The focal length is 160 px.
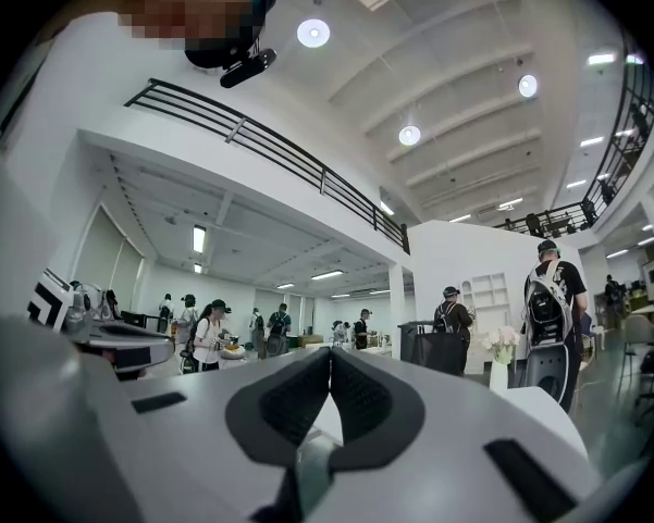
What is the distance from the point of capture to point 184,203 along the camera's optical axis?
209.9 centimetres

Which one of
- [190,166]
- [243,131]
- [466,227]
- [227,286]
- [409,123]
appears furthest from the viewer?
[227,286]

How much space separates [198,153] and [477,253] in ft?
17.03

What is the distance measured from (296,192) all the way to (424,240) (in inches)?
148.33

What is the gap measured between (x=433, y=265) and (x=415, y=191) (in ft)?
14.03

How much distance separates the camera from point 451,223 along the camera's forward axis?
3675 millimetres

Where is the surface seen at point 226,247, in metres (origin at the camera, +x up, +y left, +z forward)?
(0.357, 2.468, 3.691)

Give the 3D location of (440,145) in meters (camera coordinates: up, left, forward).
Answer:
(4.044, -3.865, 4.277)

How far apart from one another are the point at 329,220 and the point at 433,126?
514.5 centimetres

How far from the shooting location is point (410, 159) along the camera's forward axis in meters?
5.11

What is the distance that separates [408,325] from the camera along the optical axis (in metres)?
2.65

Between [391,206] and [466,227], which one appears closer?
[466,227]

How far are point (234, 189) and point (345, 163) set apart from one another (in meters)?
3.04

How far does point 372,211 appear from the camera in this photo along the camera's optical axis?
3711 mm

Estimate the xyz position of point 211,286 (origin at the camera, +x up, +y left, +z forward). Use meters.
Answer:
(-0.997, 4.696, 5.856)

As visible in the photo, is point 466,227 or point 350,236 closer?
point 350,236

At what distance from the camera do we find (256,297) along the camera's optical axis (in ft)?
22.00

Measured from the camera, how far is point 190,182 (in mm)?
1720

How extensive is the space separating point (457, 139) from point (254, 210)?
21.751ft

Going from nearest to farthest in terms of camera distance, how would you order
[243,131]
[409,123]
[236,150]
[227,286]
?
[236,150] < [243,131] < [409,123] < [227,286]

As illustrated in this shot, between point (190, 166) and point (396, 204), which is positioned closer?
point (190, 166)

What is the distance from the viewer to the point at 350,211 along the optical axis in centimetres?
311.5

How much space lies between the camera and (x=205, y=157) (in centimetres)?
134.6
